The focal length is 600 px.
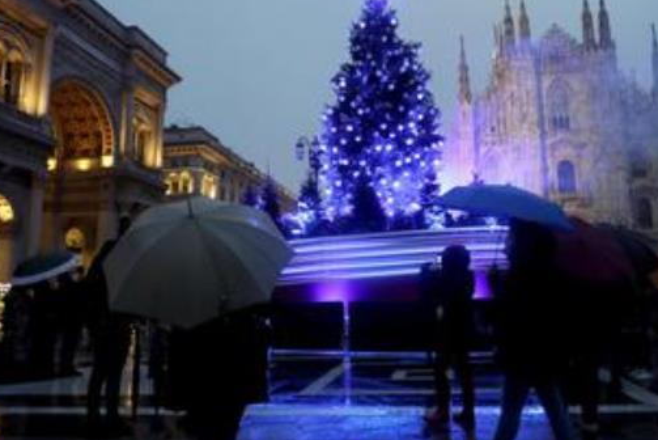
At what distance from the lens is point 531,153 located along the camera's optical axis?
5514 centimetres

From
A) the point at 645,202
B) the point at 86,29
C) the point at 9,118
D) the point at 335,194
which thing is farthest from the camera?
the point at 645,202

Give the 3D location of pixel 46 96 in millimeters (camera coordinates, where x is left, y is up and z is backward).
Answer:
(14803, 6502, -32321)

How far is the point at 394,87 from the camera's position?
21794 mm

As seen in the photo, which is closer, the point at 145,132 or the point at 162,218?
the point at 162,218

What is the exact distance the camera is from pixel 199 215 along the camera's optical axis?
350cm

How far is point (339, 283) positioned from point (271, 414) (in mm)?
6628

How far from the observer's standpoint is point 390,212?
69.4 feet

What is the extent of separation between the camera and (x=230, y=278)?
333 cm

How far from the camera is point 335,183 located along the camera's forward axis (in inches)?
859

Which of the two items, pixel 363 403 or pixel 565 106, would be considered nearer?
pixel 363 403

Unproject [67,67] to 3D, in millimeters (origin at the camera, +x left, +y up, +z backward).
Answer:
(14845, 8680, -34944)

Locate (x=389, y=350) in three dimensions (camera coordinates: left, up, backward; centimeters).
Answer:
(-136, -291, -1352)

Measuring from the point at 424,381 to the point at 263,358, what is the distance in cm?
577

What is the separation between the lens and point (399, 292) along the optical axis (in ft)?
42.8

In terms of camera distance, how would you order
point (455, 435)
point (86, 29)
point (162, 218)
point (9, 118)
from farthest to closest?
point (86, 29) > point (9, 118) > point (455, 435) > point (162, 218)

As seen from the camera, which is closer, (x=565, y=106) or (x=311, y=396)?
(x=311, y=396)

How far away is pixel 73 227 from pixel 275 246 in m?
37.9

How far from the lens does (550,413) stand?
13.1ft

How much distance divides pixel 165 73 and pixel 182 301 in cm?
4411

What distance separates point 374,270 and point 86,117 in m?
31.3

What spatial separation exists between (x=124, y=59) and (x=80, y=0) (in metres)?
5.71

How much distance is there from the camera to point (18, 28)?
1241 inches
